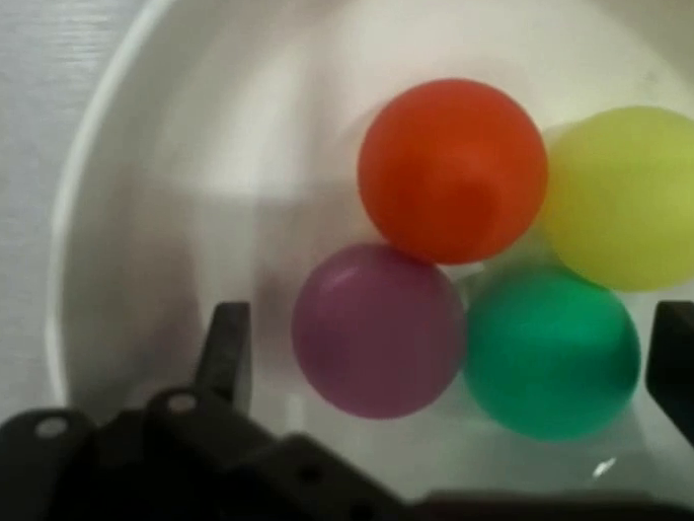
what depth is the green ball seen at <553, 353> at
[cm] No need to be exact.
16 cm.
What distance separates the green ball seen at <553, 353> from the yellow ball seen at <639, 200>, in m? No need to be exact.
0.04 m.
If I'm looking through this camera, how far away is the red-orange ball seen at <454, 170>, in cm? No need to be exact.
15 cm.
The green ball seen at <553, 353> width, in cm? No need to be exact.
4 cm.
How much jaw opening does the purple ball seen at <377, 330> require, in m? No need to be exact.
0.04 m.
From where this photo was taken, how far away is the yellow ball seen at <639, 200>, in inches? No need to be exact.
6 in.
